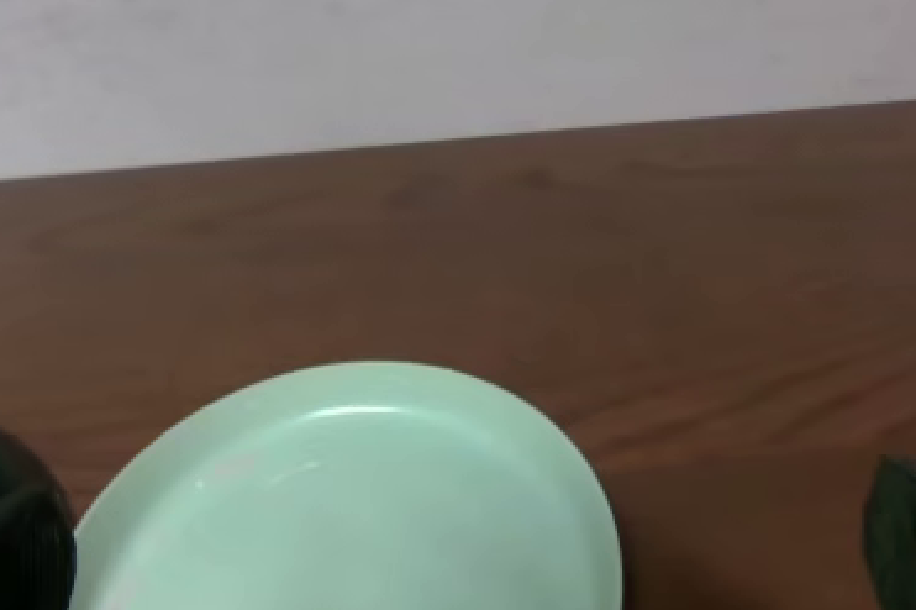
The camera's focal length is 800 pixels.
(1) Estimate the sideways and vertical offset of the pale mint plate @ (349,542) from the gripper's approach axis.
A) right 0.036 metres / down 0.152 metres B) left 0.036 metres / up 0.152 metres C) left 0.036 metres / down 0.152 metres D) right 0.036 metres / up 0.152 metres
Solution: C
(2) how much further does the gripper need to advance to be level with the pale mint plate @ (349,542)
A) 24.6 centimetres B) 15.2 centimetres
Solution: B
